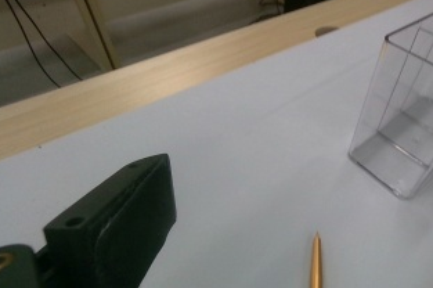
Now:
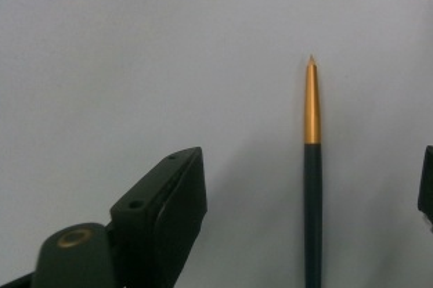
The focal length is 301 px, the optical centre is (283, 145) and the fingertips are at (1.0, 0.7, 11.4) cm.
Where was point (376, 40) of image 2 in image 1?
[364, 226]
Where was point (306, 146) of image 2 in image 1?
out of view
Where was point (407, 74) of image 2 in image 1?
[389, 252]
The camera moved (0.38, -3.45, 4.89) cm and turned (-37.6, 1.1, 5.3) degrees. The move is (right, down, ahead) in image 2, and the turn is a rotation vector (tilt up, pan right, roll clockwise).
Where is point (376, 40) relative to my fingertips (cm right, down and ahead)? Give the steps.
In image 1: (364, 226)
Lens distortion: small
With the camera's turn undone = (364, 226) rotated by (37.6, -1.1, -5.3) degrees = (360, 12)
Parallax in y = 12 - 40 = -28 px
Pixels from centre = 12 - 145 = -133 px
Depth = (focal length · move down - pixels from centre · move ahead) / parallax = (301 · (-3.45) - (-133) · 4.89) / (-28) = (-1038.45 - (-650.37)) / (-28) = -388.08 / (-28) = 13.9 cm
Right of the camera = (x - centre x) · depth / focal length = (376 - 283) · 13.9 / 301 = 4.3 cm
Down from the camera = (y - centre y) · depth / focal length = (40 - 145) · 13.9 / 301 = -4.8 cm
Offset = (right, down, depth) - fingertips = (4.3, -4.8, 13.9) - (1.0, 0.7, 11.4) = (3.3, -5.5, 2.5) cm
Would closing now pinch that exact spot? no
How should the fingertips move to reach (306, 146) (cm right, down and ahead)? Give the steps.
In image 1: out of view, so can't triangulate
Depth by eye ≈ 13.1 cm
Right of the camera = (x - centre x) · depth / focal length = (306 - 283) · 13.1 / 301 = 1.0 cm
Down from the camera = (y - centre y) · depth / focal length = (146 - 145) · 13.1 / 301 = 0.0 cm
Offset = (right, down, depth) - fingertips = (1.0, 0.0, 13.1) - (1.0, 0.7, 11.4) = (0.0, -0.7, 1.7) cm
Would closing now pinch that exact spot? no
